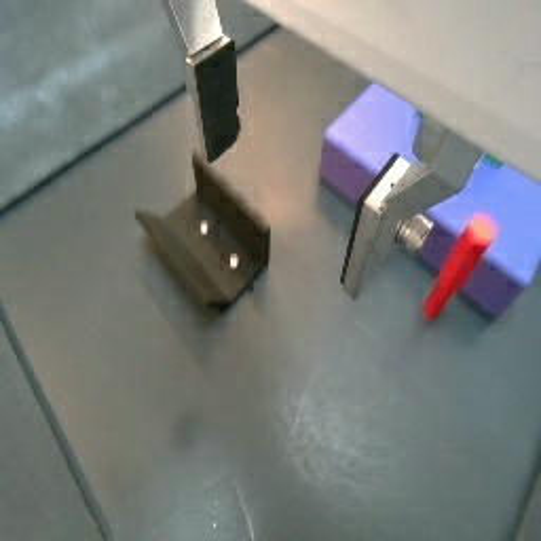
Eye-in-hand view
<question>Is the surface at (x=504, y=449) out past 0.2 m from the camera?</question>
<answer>yes</answer>
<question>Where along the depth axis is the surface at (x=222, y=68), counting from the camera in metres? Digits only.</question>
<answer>0.151</answer>
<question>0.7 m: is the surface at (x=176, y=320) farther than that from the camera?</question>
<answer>no</answer>
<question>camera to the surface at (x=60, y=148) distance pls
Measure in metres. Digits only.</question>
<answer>0.423</answer>
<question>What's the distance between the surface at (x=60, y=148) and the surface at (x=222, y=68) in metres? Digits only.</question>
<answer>0.369</answer>
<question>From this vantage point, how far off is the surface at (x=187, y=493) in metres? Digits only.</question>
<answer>0.268</answer>
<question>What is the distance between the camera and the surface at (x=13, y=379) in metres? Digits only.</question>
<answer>0.295</answer>
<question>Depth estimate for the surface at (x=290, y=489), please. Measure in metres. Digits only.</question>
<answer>0.269</answer>
